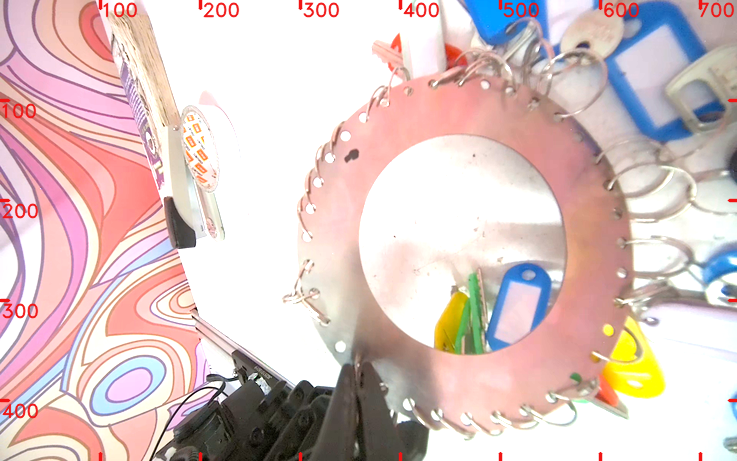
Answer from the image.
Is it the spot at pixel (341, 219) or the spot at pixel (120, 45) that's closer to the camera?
It looks like the spot at pixel (341, 219) is nearer.

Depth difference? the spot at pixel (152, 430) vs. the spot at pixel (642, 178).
By about 457 millimeters.

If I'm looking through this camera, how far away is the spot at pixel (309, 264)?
About 110 millimeters.

